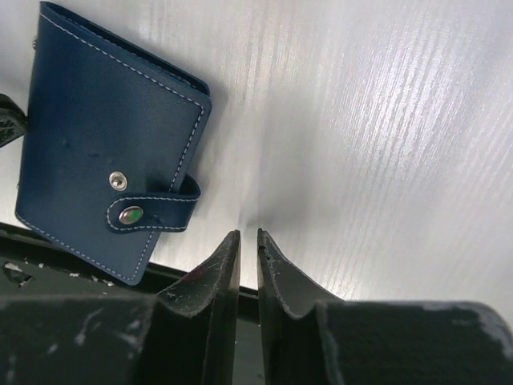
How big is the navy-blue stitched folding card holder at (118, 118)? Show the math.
True size ≈ 10.7 cm
Opposite edges: (98, 266), (127, 42)
Size in the image = √((127 - 98)² + (266 - 42)²) = 226 px
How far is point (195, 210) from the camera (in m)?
0.155
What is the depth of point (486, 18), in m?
0.102
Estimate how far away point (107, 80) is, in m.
0.119
